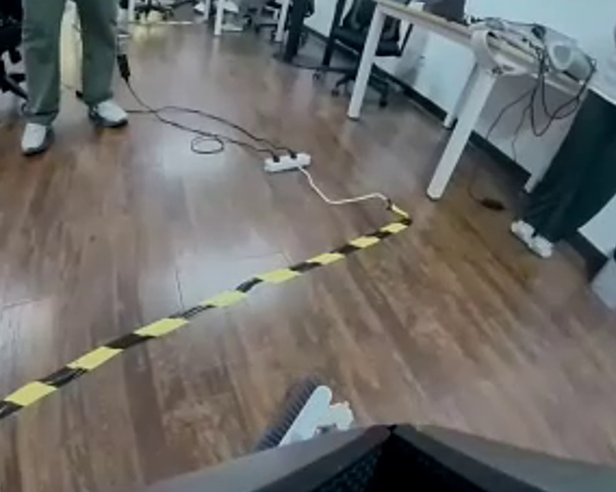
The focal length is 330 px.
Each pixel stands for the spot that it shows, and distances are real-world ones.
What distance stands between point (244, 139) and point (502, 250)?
4.297 ft

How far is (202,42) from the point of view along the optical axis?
3021mm

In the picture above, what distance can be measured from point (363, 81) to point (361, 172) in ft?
2.560

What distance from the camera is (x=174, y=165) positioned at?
4.349 feet

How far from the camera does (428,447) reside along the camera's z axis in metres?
0.079

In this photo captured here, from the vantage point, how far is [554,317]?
1.006 m

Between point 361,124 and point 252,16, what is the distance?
290.1 cm

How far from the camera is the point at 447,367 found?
2.651 feet

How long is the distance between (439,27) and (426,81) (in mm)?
1510

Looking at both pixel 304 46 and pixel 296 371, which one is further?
pixel 304 46

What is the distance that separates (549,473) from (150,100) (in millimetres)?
2163

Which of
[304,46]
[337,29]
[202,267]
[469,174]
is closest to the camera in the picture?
[202,267]

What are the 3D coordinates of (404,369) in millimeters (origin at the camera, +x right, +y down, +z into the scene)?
(245, 326, 793)

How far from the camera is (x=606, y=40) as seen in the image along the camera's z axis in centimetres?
115.5

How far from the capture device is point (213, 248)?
3.365ft

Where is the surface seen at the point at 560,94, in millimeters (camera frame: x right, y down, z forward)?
(1172, -773, 1211)

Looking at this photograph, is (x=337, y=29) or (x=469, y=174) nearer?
(x=469, y=174)

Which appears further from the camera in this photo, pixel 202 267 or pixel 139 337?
pixel 202 267

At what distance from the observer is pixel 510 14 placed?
5.493 feet

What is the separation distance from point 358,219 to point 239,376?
74.3 cm

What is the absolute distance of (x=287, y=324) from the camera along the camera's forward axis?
2.819ft

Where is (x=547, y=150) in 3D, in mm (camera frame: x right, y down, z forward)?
(1470, -640, 1673)

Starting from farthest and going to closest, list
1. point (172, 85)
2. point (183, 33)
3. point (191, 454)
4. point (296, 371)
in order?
point (183, 33), point (172, 85), point (296, 371), point (191, 454)
